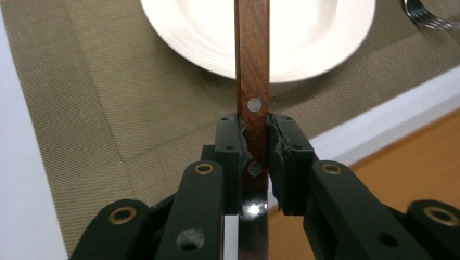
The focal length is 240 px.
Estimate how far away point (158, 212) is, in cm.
6.7
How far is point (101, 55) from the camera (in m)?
0.220
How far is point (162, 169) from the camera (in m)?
0.190
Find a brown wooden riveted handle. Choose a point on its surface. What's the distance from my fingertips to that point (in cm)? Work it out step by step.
Where the fingertips would meet: pixel (250, 134), depth ≈ 11.2 cm
Brown wooden riveted handle: pixel (254, 169), depth ≈ 9.8 cm
Forward = object depth - fingertip depth = 9.8 - 11.2 = -1.4 cm
Right of the fingertips ≈ 0.0 cm
Down from the fingertips ≈ 1.4 cm
Total distance = sqrt(forward^2 + right^2 + down^2) = sqrt((-1.4)^2 + 0.0^2 + 1.4^2) = 2.0 cm
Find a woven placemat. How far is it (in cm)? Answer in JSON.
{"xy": [127, 105], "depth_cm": 20.6}
